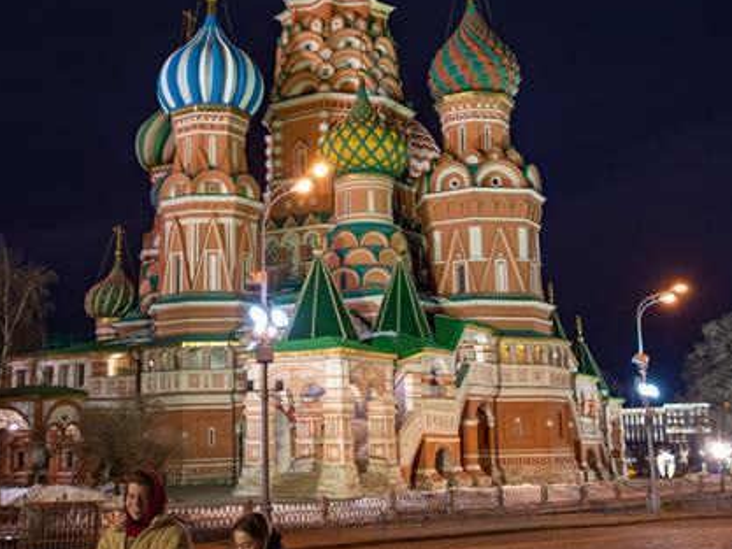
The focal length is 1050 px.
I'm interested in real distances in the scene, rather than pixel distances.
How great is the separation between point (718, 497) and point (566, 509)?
38.4 ft

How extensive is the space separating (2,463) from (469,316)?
24.0 meters

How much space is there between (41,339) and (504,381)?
3480 centimetres

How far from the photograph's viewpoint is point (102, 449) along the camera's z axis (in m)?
46.1

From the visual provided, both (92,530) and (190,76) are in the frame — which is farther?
(190,76)

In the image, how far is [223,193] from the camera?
54514 millimetres

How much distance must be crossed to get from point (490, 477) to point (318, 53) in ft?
99.1

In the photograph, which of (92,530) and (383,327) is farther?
(383,327)

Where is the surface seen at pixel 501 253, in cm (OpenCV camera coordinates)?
(718, -113, 5533)

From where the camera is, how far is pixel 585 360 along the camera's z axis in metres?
62.1

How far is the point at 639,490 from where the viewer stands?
168 feet

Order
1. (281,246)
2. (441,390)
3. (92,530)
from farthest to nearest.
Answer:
(281,246), (441,390), (92,530)

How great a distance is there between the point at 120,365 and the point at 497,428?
759 inches

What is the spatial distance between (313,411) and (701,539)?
1979cm

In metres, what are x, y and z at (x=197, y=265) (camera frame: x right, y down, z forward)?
(-8.65, -0.47, 54.25)

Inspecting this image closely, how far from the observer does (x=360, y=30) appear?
217ft

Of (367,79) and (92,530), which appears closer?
(92,530)

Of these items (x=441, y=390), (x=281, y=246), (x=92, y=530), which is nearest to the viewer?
(x=92, y=530)

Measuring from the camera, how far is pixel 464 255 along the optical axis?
55516 millimetres

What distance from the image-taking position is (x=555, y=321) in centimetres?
5899

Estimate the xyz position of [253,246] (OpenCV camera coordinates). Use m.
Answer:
(-6.01, -1.53, 56.50)

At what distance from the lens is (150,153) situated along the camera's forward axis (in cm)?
6874

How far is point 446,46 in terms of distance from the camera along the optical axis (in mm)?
59147
